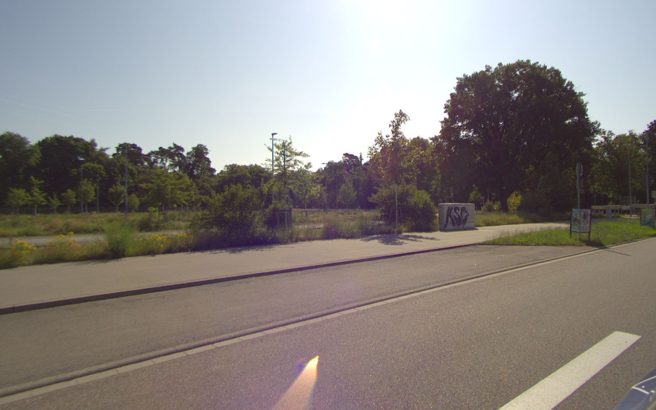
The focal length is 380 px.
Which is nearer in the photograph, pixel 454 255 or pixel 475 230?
pixel 454 255

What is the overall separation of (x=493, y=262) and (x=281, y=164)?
9.80 m

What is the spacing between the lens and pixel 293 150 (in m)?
16.7

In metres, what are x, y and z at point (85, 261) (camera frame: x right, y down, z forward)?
(-6.32, 1.42, 10.17)

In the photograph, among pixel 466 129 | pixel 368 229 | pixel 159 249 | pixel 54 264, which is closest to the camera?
pixel 54 264

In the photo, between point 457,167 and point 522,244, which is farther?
point 457,167

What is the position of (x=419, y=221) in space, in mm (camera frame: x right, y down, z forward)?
(4745, 823, 19745)

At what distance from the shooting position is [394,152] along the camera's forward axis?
19108 millimetres

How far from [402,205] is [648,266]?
12996 mm

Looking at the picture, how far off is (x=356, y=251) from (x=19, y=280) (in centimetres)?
782

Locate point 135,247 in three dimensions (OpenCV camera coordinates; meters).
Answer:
(-5.69, 1.21, 11.51)

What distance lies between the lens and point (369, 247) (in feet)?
40.5

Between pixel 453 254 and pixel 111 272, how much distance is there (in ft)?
28.8

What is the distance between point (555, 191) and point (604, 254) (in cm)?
2578

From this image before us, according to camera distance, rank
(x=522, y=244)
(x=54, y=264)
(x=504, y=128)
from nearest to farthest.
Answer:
(x=54, y=264) < (x=522, y=244) < (x=504, y=128)

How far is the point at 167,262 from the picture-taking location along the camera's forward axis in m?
9.73

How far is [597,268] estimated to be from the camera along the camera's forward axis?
889 centimetres

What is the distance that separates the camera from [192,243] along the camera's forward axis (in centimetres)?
1239

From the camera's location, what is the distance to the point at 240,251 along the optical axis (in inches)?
465

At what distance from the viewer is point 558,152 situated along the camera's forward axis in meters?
44.1

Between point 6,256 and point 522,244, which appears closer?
point 6,256

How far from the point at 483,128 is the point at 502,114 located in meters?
7.16

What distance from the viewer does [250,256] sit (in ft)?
34.5
